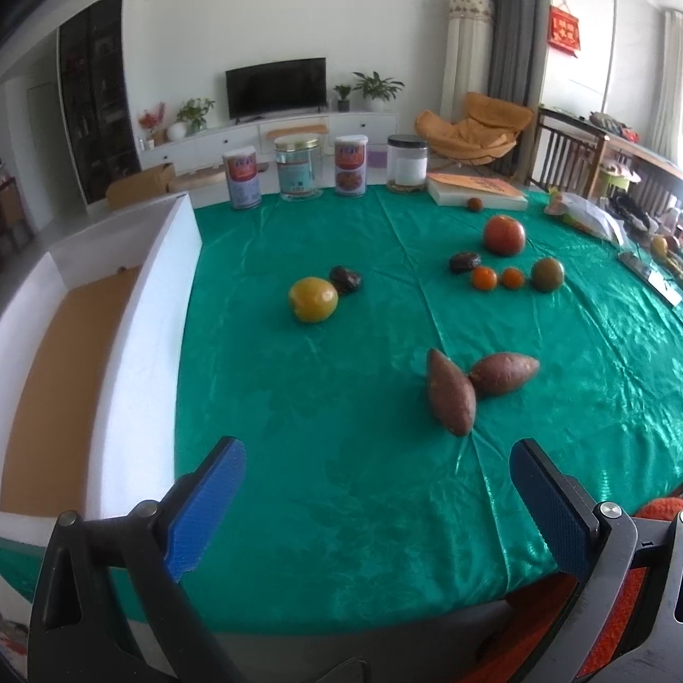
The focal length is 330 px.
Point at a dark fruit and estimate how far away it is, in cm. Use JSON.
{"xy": [346, 279], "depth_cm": 36.6}
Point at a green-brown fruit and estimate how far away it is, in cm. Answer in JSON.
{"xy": [547, 273], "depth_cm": 38.9}
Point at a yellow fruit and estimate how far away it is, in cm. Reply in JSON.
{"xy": [313, 300], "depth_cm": 32.4}
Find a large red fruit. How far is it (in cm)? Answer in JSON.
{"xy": [505, 236], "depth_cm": 43.0}
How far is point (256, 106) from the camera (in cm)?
208.9
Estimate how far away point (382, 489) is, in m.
0.232
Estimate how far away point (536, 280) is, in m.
0.404
